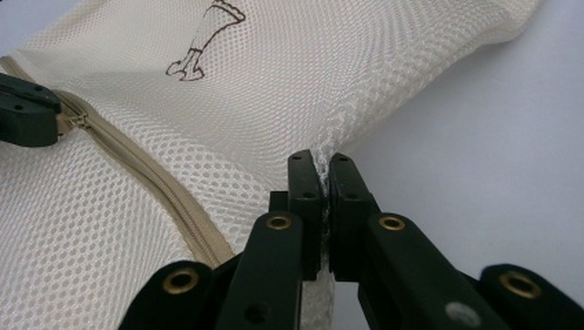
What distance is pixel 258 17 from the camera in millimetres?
223

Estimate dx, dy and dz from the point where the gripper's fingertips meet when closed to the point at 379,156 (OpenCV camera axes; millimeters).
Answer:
(40, -11, 56)

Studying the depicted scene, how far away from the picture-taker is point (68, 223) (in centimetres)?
13.1

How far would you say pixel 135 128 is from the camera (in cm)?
15.4

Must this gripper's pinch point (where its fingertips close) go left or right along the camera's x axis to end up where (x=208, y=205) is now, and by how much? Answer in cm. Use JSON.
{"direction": "left", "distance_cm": 3.9}

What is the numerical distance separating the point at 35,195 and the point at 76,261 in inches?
2.23

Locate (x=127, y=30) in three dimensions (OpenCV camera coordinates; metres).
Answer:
(-0.148, -0.121, 0.268)

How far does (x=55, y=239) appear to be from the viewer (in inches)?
5.05

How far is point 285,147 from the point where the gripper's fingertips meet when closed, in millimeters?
62

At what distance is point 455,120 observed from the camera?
0.17 m

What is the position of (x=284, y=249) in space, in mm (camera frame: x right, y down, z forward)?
(-1, 18, 62)

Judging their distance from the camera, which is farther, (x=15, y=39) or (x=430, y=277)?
(x=15, y=39)

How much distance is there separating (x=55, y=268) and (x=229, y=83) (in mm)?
143

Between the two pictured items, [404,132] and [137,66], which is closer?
[404,132]

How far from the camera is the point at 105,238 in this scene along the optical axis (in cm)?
12.4

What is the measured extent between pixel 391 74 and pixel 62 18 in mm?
328

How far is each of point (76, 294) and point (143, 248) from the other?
0.093 ft

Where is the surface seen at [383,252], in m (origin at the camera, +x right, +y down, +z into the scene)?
(0.019, 0.018, 0.060)

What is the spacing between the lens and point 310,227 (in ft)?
0.26

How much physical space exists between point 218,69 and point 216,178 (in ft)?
0.42

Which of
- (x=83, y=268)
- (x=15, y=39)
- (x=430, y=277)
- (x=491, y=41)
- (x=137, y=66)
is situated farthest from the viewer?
(x=15, y=39)

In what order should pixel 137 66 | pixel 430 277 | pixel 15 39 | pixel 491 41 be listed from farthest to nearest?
pixel 15 39 → pixel 137 66 → pixel 491 41 → pixel 430 277

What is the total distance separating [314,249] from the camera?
3.15 inches

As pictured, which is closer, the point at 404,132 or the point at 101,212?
the point at 101,212

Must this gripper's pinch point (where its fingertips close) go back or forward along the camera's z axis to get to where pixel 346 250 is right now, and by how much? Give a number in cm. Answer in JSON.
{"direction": "back", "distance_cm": 3.5}

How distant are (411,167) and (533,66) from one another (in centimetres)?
10.6

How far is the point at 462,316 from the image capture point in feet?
0.15
